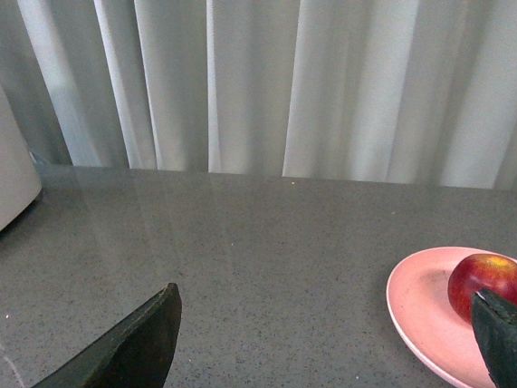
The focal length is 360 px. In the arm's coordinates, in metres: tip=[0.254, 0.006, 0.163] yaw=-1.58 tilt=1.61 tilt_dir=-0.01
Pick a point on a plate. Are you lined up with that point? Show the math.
Plate: pixel (426, 309)
Spot straight below the gripper: below the image
Gap right in the image ≈ 0.156 m
Gap up in the image ≈ 0.242 m
Image right, in the arm's axes = (cos(yaw), sin(yaw)) = (cos(-1.58), sin(-1.58)) = (-0.009, -1.000)
Image up, in the arm's axes = (-sin(yaw), cos(yaw)) = (1.000, -0.009)
Move = gap right * image right + gap up * image up = 0.156 * (-0.009, -1.000) + 0.242 * (1.000, -0.009) = (0.241, -0.158) m
Goal = tip + move = (0.254, 0.006) + (0.241, -0.158) = (0.495, -0.152) m
Length of the move = sqrt(0.241^2 + (-0.158)^2) = 0.288 m
Lined up (within 0.02 m)? 0.288 >= 0.02, so no
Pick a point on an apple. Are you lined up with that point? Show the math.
Apple: pixel (489, 280)
Spot straight below the gripper: below the image
Gap right in the image ≈ 0.200 m
Gap up in the image ≈ 0.216 m
Image right, in the arm's axes = (cos(yaw), sin(yaw)) = (cos(-1.58), sin(-1.58)) = (-0.009, -1.000)
Image up, in the arm's axes = (-sin(yaw), cos(yaw)) = (1.000, -0.009)
Move = gap right * image right + gap up * image up = 0.200 * (-0.009, -1.000) + 0.216 * (1.000, -0.009) = (0.214, -0.202) m
Goal = tip + move = (0.254, 0.006) + (0.214, -0.202) = (0.468, -0.196) m
Length of the move = sqrt(0.214^2 + (-0.202)^2) = 0.294 m
Lined up (within 0.02 m)? 0.294 >= 0.02, so no
